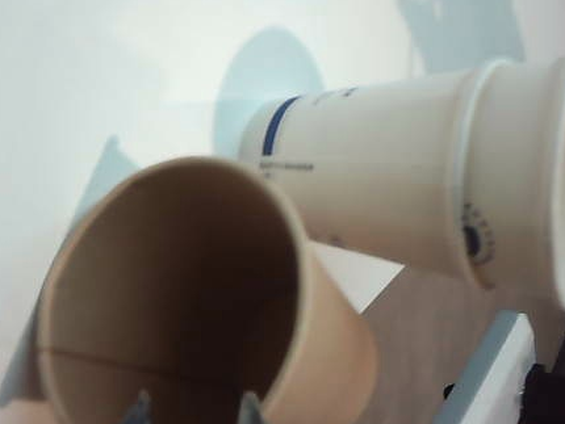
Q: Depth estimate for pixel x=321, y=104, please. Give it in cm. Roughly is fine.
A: 21cm.
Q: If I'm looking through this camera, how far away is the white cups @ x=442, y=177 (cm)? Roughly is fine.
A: 17cm.
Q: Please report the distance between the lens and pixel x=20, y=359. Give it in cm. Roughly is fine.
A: 16cm.
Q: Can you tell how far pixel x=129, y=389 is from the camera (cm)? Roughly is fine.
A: 17cm.
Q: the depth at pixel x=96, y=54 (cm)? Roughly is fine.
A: 16cm.
